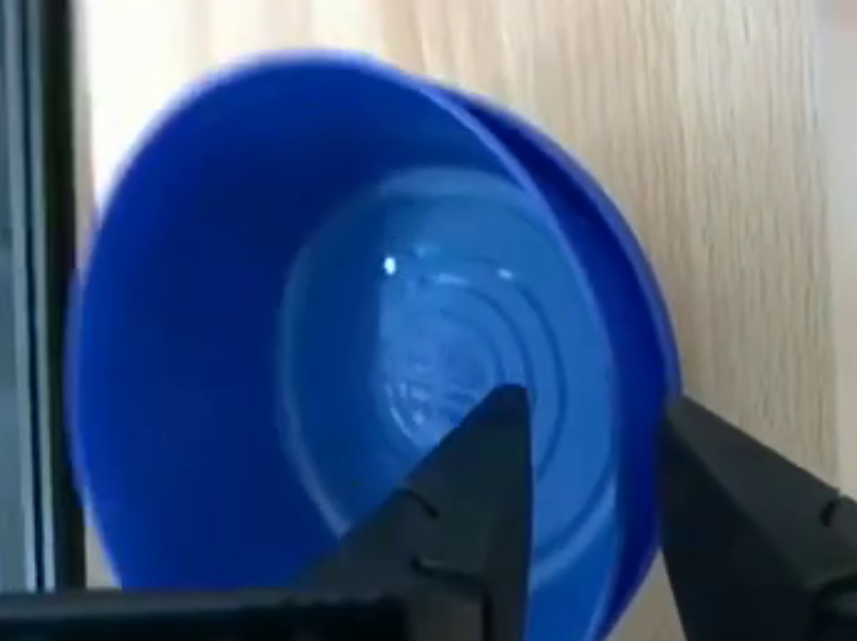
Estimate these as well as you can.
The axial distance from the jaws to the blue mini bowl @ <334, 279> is 0.067 m.
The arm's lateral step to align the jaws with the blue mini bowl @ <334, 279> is 0.052 m to the left.
